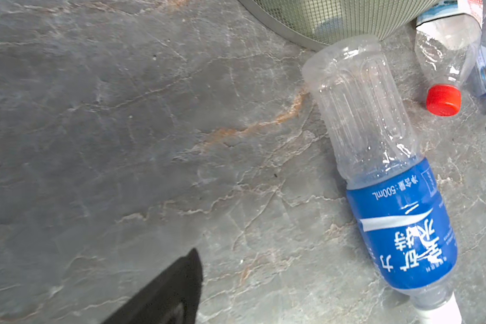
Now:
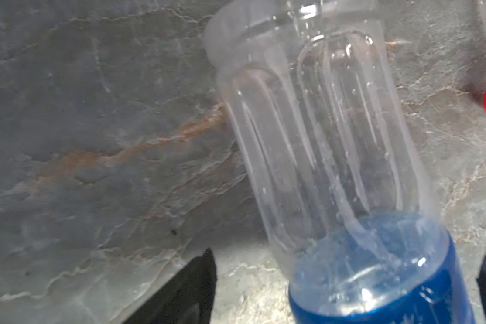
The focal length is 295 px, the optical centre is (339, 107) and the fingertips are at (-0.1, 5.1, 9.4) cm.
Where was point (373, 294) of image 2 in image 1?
[397, 168]
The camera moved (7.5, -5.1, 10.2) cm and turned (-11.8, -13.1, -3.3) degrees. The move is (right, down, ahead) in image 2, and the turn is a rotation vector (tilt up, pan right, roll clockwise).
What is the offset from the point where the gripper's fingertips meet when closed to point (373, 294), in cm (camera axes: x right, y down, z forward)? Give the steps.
Same point in image 1: (397, 168)
Lens distortion: small
Corrected for the turn = (397, 168) rotated by (11.8, 13.1, 3.3) degrees = (467, 114)
Parallax in y = 114 - 294 = -180 px
Pixels from centre = 114 - 107 = 7 px
Depth = (focal length * move down - pixels from centre * move ahead) / parallax = (295 * (-5.1) - 7 * 10.2) / (-180) = (-1504.5 - 71.4) / (-180) = -1575.9 / (-180) = 8.8 cm
Right of the camera ≈ 1.0 cm
Down from the camera ≈ 5.2 cm
Offset = (right, down, depth) - fingertips = (1.0, 5.2, 8.8) - (-0.1, 5.1, 9.4) = (1.1, 0.1, -0.6) cm
If I closed now, would that point be between the fingertips? yes
